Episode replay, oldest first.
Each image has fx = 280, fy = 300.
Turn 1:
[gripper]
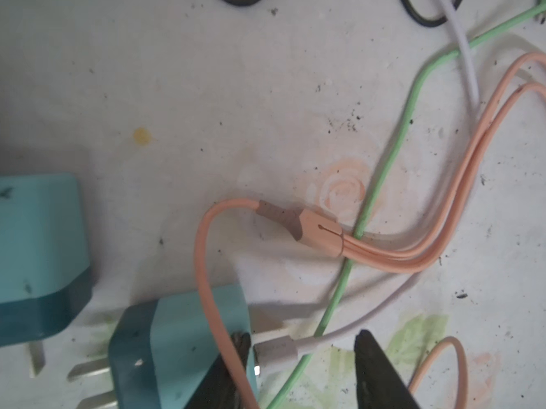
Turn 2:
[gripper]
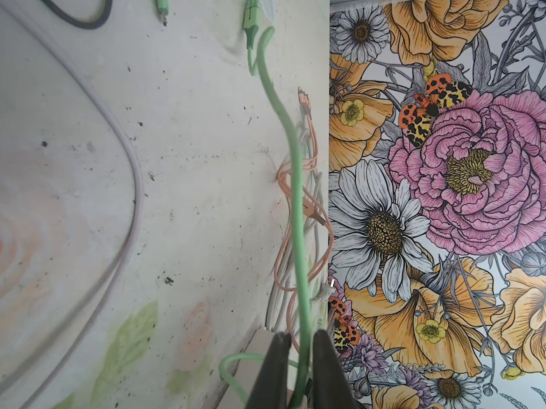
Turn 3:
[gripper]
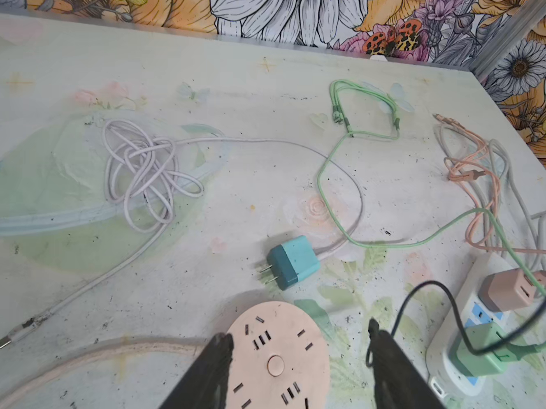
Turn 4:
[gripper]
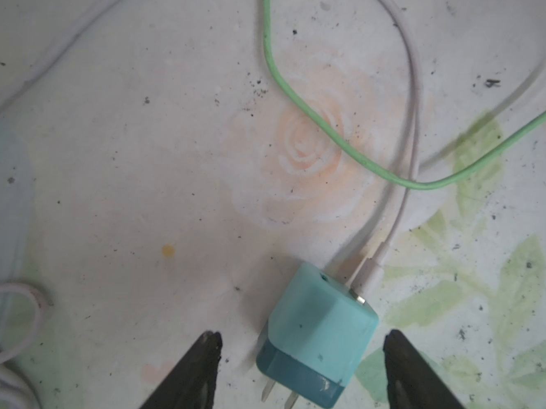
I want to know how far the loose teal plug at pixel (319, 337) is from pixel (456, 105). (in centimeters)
Roughly 12.9cm.
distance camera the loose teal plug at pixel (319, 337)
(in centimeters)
Roughly 12.0cm.
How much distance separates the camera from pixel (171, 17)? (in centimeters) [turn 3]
Roughly 48.2cm.
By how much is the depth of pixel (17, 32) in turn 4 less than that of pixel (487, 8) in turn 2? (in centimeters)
35.9cm.
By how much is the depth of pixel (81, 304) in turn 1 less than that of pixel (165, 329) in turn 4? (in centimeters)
4.6cm.
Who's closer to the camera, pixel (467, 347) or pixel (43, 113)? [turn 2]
Pixel (43, 113).
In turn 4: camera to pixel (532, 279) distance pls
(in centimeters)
Roughly 14.2cm.
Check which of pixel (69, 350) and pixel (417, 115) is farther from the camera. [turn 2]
Pixel (417, 115).
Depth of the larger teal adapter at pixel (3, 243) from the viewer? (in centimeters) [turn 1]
Roughly 8.3cm.
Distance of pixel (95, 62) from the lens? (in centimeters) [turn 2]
Roughly 14.9cm.
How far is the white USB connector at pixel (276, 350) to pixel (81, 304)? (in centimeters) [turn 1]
Roughly 7.2cm.
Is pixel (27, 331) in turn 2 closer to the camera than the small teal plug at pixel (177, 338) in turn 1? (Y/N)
N.
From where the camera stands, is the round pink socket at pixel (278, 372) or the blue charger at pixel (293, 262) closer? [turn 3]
The round pink socket.
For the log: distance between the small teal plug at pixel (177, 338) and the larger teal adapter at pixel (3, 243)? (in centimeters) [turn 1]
Roughly 5.4cm.
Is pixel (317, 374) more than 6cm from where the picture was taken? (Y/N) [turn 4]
Y.
